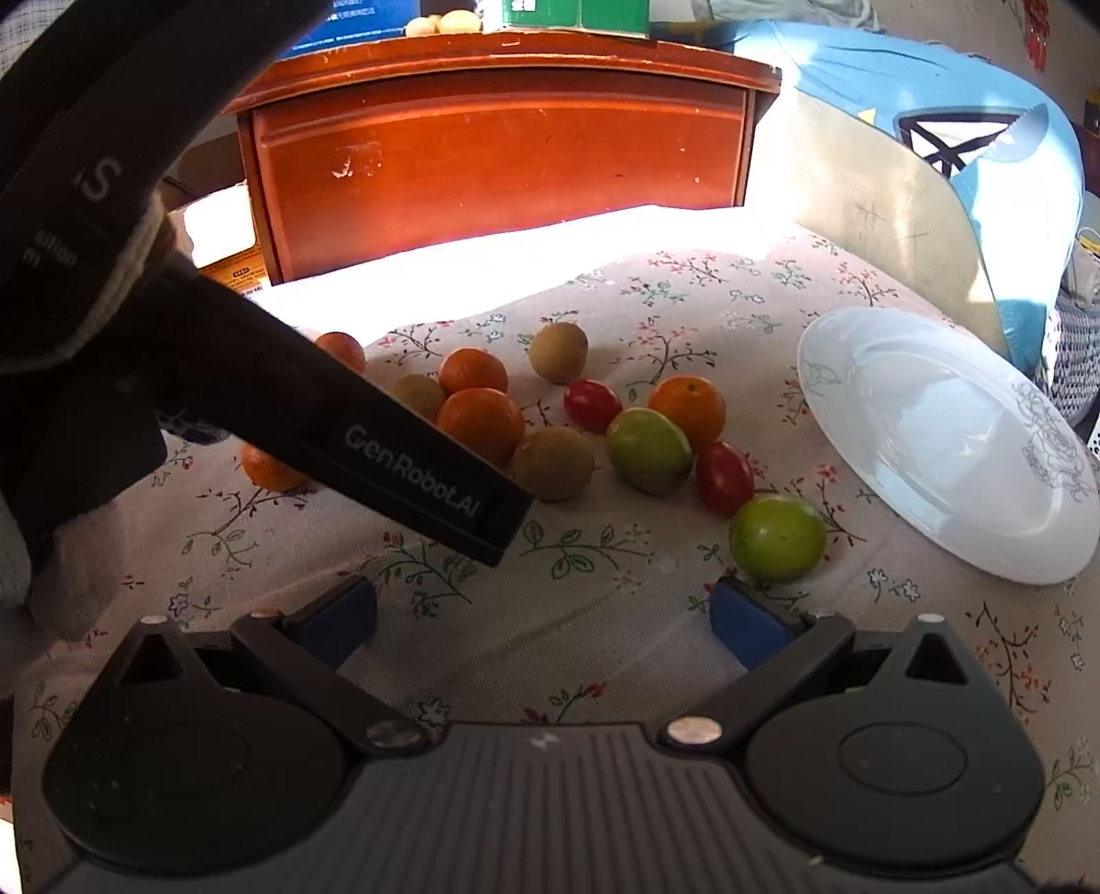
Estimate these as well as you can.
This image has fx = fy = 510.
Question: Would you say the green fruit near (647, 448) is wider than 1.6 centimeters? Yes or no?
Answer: yes

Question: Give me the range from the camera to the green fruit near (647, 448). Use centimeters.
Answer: 17.9 centimeters

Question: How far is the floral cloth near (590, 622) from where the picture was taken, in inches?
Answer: 5.9 inches

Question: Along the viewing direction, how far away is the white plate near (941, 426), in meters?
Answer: 0.206 meters

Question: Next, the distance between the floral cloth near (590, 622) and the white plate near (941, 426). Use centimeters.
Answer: 21.2 centimeters

